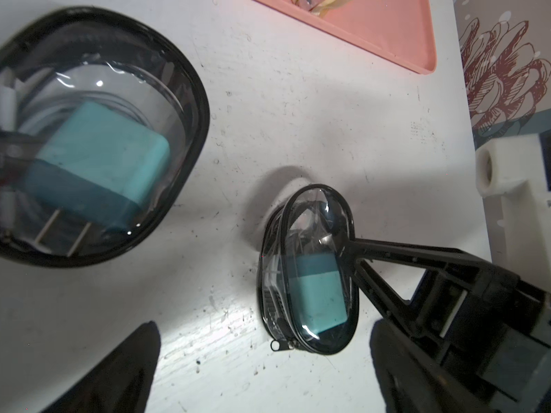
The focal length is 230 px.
alignment offset from the tool axis to the pink tray at <388, 28>: 16.1 centimeters right, 14.0 centimeters up
remaining stroke from fingertips to the pink tray at <388, 28>: 30.0 centimeters
